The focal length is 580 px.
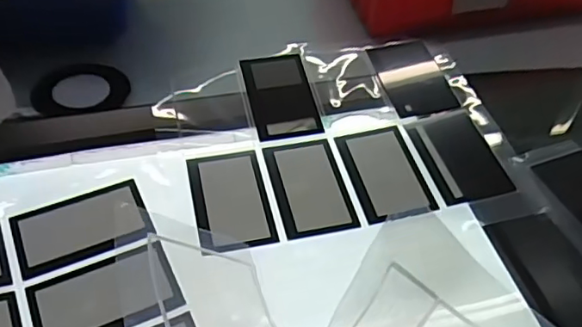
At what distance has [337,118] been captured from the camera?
1.519 feet

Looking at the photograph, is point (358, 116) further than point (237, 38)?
No

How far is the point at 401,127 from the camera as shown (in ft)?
1.498

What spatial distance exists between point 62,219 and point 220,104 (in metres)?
0.149

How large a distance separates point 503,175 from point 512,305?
0.329 feet

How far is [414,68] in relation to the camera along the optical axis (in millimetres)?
498

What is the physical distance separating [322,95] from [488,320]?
21.7 centimetres

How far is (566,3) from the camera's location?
0.611 meters

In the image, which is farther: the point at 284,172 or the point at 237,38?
the point at 237,38

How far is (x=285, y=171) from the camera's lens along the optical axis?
1.399 feet

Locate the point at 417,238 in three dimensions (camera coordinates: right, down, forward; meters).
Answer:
(0.085, 0.051, 0.388)

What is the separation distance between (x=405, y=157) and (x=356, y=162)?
0.125 feet

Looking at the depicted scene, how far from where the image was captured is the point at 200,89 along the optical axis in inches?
18.41

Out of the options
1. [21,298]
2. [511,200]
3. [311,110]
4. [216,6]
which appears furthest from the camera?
[216,6]

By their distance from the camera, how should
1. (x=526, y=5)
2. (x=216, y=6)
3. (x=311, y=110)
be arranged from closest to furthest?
(x=311, y=110) < (x=526, y=5) < (x=216, y=6)

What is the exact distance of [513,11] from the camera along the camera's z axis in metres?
0.596

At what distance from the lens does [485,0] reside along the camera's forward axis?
58.0 cm

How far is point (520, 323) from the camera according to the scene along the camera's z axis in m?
0.351

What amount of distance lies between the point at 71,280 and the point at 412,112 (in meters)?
0.285

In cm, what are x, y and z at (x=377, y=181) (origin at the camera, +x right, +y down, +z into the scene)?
(6.3, 1.3, 42.2)

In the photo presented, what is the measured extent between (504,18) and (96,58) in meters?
0.430

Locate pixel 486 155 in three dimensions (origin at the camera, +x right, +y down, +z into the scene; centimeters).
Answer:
(14.7, -0.6, 43.3)

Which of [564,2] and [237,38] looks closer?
[564,2]
